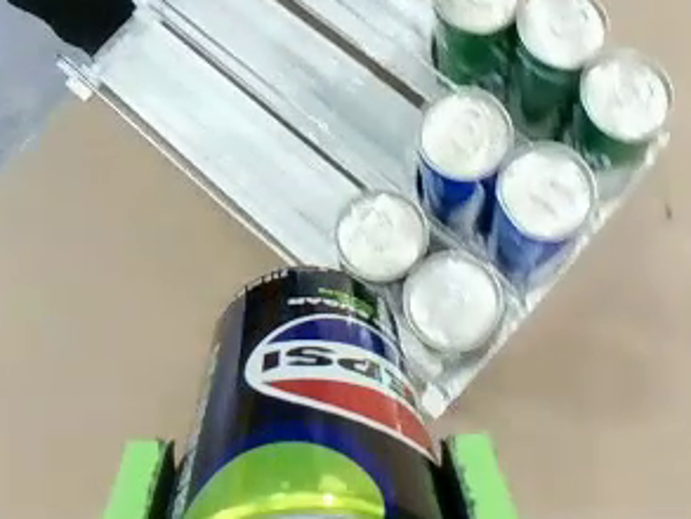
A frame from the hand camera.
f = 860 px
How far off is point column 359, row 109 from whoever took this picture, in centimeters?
Seen from the camera, point column 359, row 109 lies at a depth of 60.0 centimeters.

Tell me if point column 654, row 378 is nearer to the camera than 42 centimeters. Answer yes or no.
No

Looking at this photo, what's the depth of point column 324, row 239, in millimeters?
Looking through the camera, point column 324, row 239 is about 582 millimeters away.

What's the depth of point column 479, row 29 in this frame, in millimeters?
The estimated depth of point column 479, row 29 from the camera is 459 millimeters.

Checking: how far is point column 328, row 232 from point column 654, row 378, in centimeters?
As the crow flies, point column 328, row 232 to point column 654, row 378 is 24.3 centimeters.

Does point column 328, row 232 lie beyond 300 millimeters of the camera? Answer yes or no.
Yes

